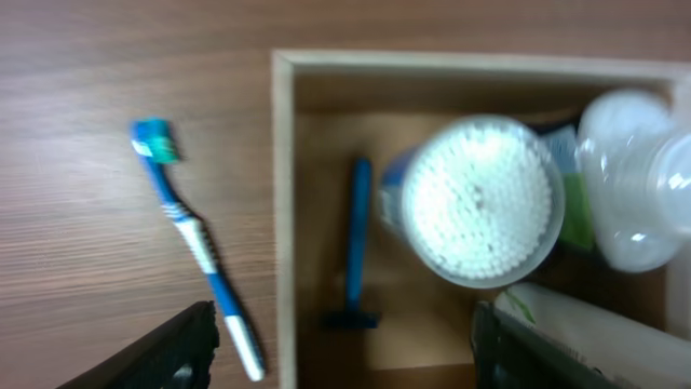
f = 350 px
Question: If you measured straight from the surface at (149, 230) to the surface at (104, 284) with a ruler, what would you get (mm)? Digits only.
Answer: 45

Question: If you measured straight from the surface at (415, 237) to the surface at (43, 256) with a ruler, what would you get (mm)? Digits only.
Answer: 232

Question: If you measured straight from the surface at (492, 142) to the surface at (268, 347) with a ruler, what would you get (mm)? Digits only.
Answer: 191

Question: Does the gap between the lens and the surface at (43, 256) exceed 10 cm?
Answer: Yes

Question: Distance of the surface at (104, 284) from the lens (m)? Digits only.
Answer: 0.224

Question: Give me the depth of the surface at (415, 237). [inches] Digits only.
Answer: 6.2

